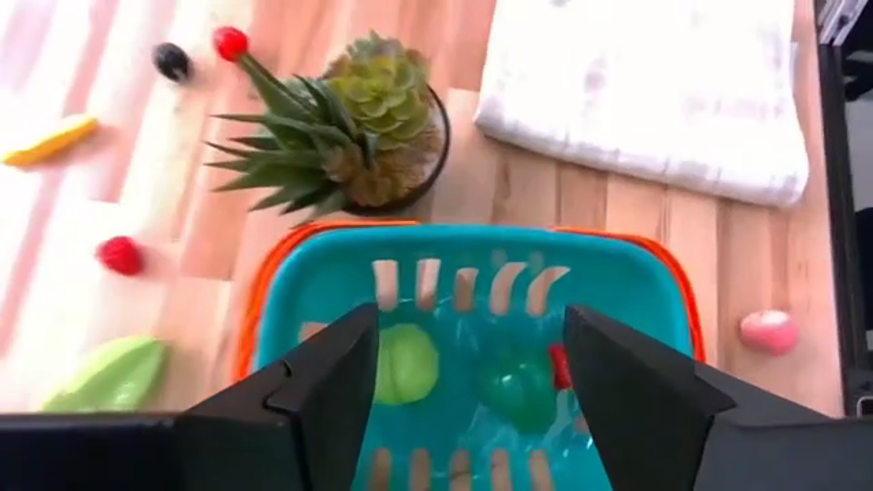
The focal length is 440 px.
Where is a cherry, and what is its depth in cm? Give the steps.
Position in the image: (228, 38)
Endpoints: (213, 43), (247, 43)
Apparent span = 247 − 213 = 34 px
Real span ≈ 2.4 cm
Depth = focal length × real span / apparent span = 440 × 2.4 / 34 = 31.1 cm
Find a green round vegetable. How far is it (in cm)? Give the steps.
Position in the image: (407, 370)
Endpoints: (407, 323), (407, 403)
Apparent span = 403 − 323 = 80 px
Real span ≈ 4.7 cm
Depth = focal length × real span / apparent span = 440 × 4.7 / 80 = 25.9 cm
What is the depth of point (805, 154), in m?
0.332
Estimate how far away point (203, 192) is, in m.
0.323
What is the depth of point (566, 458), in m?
0.297
